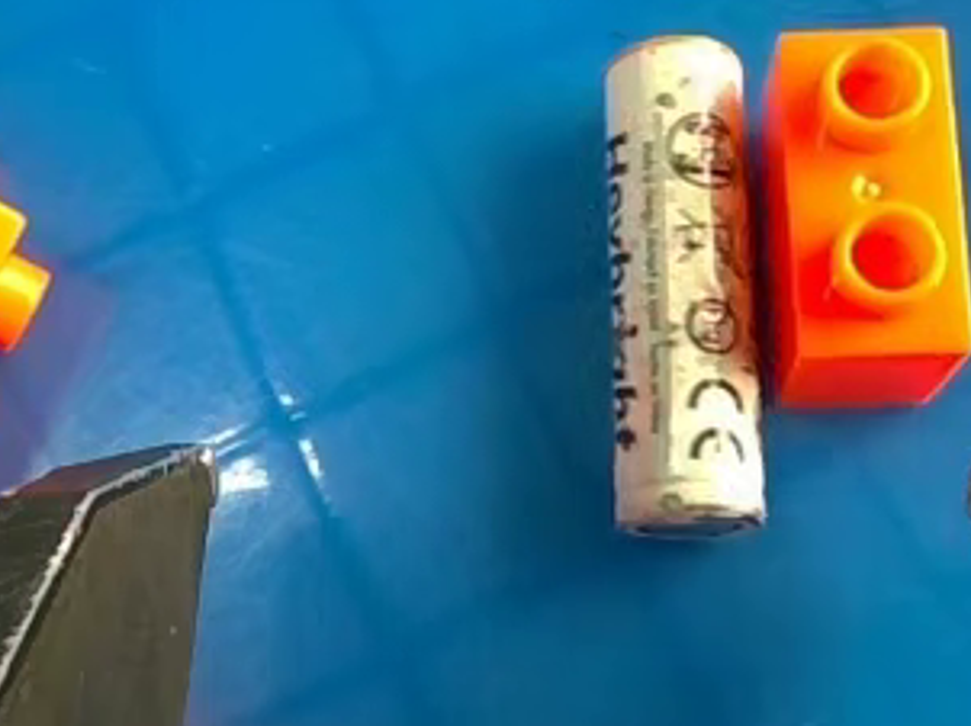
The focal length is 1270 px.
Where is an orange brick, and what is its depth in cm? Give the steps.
Location: (872, 213)
Endpoints: (865, 31), (875, 406)
Size in pixels = sqrt((875 - 865)**2 + (406 - 31)**2) = 375 px
Real size ~ 3.6 cm
Distance = focal length * real size / size in pixels = 1270 * 3.6 / 375 = 12.2 cm
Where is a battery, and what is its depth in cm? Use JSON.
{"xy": [676, 290], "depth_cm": 12.0}
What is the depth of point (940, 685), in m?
0.127
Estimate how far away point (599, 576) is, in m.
0.132
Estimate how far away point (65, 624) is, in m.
0.073
